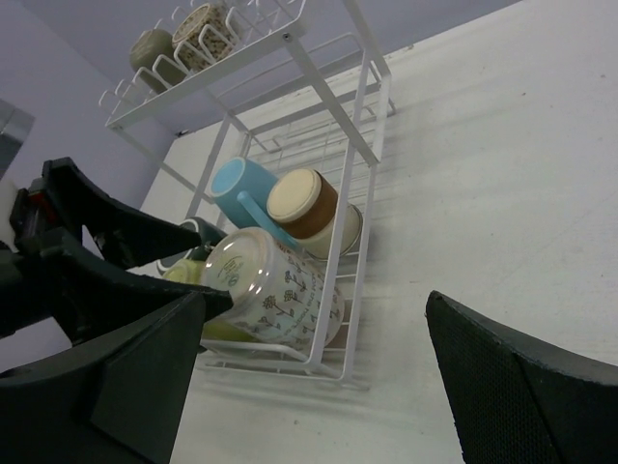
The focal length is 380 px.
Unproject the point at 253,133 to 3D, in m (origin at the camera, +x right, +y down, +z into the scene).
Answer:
(-0.113, -0.186, 0.678)

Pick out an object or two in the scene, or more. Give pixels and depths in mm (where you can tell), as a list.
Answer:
- white cup [280, 290]: 307 mm
- wire rack [333, 104]

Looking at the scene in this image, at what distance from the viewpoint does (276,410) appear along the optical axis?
425mm

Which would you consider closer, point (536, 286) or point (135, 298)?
point (135, 298)

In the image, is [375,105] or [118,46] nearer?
[375,105]

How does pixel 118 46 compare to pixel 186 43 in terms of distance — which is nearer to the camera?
pixel 186 43

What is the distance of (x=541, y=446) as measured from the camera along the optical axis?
0.074 meters

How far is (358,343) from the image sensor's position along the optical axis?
0.408 m

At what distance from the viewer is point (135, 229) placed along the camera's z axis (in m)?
0.307

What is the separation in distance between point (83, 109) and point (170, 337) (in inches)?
36.85

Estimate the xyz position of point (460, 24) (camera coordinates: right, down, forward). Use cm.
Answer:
(22.8, -33.9, 59.7)

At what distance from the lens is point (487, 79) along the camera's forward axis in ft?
1.589

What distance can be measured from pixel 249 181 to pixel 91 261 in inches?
9.30

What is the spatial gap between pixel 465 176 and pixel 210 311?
1.063 feet

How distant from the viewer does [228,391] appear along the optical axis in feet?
1.567

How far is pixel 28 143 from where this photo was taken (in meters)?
0.756

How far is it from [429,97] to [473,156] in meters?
0.138

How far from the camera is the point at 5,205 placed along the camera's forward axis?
0.679ft
